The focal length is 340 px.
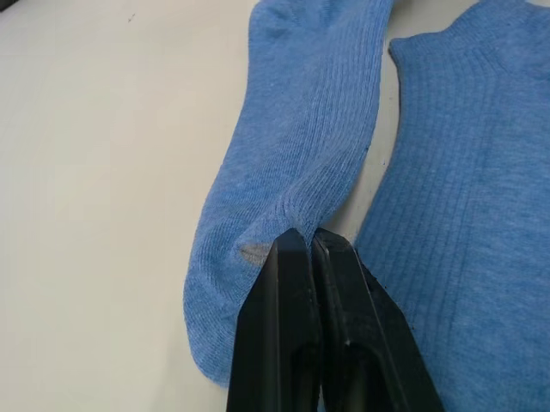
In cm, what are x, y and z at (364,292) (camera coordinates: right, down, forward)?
(1.8, 1.7, 6.7)

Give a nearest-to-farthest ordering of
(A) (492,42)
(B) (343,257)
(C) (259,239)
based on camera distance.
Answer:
(B) (343,257), (C) (259,239), (A) (492,42)

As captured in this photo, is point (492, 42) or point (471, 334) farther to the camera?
point (492, 42)

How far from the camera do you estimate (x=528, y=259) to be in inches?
3.93

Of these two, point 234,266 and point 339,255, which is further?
point 234,266

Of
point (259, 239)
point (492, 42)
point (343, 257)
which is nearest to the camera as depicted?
point (343, 257)

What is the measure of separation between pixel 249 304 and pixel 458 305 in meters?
0.066

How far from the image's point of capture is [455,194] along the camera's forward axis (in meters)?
0.116

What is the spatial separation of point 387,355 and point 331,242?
0.103 ft

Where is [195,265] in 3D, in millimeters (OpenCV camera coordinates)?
(-27, 20, 114)

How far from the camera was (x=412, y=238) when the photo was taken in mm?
110

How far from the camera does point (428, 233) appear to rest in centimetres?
11.0

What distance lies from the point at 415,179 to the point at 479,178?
2.1 cm

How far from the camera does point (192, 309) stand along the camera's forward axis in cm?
10.8

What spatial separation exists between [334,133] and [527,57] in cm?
9.0

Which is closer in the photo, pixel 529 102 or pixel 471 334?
pixel 471 334

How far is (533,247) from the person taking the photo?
0.101 m

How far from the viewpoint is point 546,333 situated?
0.293 feet

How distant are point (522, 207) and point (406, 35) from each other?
118mm

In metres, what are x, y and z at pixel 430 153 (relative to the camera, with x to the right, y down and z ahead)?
(0.058, -0.020, 0.126)

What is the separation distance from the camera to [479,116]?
0.131 m

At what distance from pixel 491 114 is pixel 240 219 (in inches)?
4.16

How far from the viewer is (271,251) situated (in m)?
0.079
